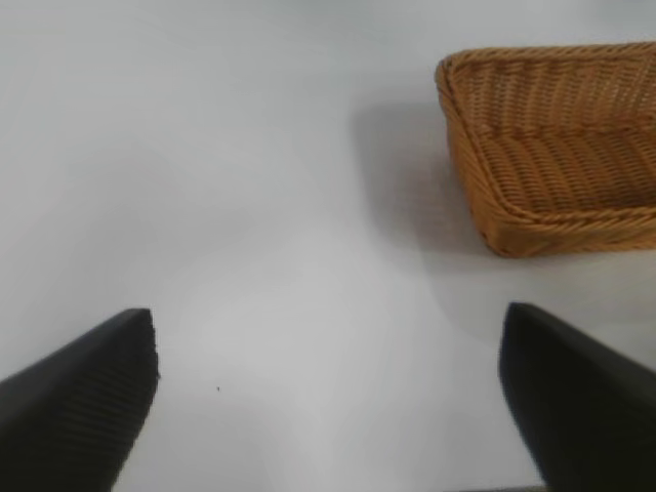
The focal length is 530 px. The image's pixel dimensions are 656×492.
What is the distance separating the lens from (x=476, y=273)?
428mm

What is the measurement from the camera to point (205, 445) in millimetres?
337

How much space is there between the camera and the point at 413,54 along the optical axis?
595 mm

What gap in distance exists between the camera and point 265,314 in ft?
1.296

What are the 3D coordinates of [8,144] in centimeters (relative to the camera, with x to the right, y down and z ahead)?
(-29.4, -8.0, 48.3)

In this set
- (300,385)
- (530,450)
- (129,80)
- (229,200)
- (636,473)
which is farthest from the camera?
(129,80)

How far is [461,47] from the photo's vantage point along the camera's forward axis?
608mm

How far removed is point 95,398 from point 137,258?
34.1 centimetres

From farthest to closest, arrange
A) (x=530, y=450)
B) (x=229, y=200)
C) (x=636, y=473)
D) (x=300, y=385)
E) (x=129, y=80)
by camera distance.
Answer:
(x=129, y=80)
(x=229, y=200)
(x=300, y=385)
(x=530, y=450)
(x=636, y=473)

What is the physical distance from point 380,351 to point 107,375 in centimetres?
30.0

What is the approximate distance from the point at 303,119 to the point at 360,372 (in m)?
0.264

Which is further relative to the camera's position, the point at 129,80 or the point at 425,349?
the point at 129,80

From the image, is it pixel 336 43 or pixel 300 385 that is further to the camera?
pixel 336 43

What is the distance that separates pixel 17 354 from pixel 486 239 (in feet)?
1.153

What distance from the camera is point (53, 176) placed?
1.518 feet

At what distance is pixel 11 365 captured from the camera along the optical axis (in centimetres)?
36.2

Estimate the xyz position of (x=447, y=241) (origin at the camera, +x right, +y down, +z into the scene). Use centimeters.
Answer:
(9.5, 0.8, 44.5)

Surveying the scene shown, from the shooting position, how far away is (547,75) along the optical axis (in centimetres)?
47.4

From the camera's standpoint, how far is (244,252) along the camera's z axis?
1.399 feet

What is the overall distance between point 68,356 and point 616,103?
53.2 cm

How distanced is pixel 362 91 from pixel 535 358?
0.479 m

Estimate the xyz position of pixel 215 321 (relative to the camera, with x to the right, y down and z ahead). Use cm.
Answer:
(-8.7, 6.5, 38.9)

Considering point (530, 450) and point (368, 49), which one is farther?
point (368, 49)
